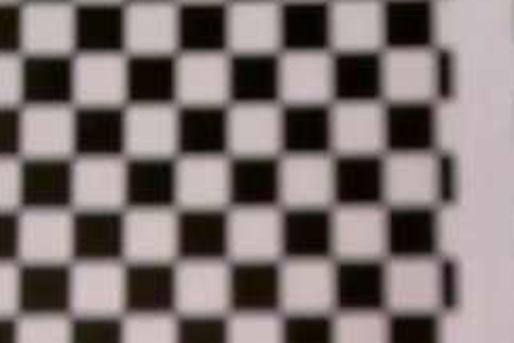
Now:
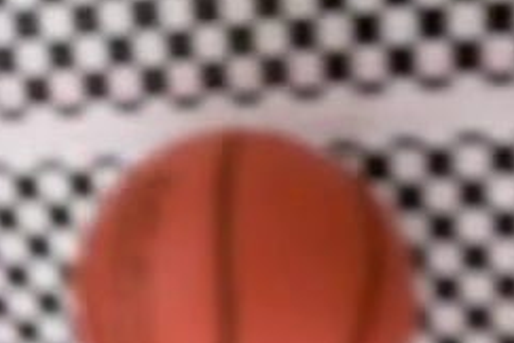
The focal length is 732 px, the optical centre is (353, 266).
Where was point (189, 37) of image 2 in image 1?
out of view
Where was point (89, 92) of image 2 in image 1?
out of view
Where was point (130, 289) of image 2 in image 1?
out of view
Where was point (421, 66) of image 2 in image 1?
out of view
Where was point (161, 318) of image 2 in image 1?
out of view
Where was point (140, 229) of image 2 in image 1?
out of view
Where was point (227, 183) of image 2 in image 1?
out of view
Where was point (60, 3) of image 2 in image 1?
out of view
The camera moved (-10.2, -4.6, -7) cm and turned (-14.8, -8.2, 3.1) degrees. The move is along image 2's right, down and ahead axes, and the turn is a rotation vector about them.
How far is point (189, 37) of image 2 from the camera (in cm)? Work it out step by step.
Same point in image 1: out of view, so can't triangulate
Depth by eye ≈ 15.2 cm
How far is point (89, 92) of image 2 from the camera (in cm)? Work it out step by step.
Same point in image 1: out of view, so can't triangulate
Depth by eye ≈ 15.6 cm
